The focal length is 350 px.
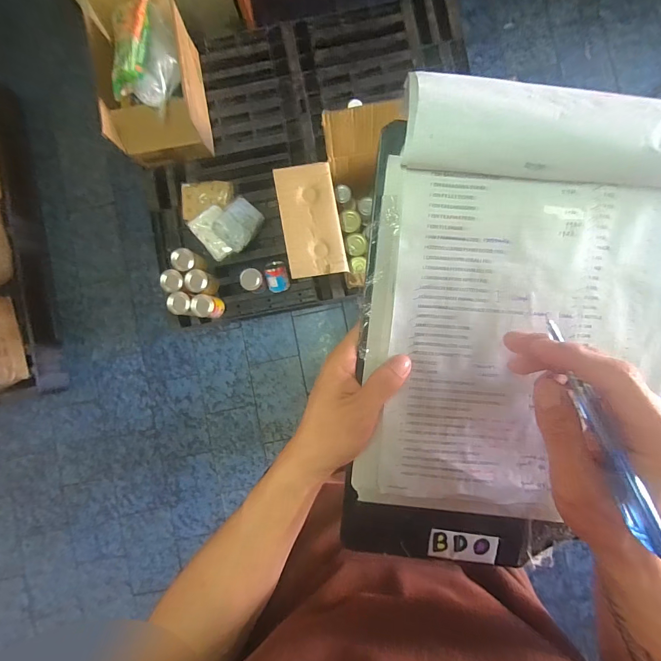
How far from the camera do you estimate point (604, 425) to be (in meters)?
0.20

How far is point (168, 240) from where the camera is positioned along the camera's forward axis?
1280mm

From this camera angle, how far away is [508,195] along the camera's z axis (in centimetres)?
24.4

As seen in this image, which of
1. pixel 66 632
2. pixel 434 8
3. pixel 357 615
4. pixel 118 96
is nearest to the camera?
pixel 357 615

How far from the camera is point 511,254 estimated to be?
0.25 metres

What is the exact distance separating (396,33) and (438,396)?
1471mm

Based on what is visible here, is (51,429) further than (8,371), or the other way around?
(51,429)

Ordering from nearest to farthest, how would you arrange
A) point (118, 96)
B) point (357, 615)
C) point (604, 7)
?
point (357, 615), point (118, 96), point (604, 7)

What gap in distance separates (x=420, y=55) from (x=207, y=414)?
154.7cm

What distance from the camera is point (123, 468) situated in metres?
1.45

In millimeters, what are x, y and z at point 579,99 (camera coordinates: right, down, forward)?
(169, -157, 228)

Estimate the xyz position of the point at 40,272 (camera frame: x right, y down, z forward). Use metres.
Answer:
(-1.138, -0.233, 1.411)

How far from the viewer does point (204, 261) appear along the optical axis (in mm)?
1224

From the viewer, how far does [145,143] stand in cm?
113.1

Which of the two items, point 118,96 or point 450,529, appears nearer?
point 450,529

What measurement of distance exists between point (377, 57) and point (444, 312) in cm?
132.1

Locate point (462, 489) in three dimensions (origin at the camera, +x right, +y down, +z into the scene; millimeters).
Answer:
(109, 130, 289)

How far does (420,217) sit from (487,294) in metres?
0.08

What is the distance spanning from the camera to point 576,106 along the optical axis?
22.2 centimetres

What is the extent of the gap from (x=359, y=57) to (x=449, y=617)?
156.1cm

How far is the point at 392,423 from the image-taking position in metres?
0.28

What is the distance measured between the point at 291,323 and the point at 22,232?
1081mm

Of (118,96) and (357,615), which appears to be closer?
(357,615)
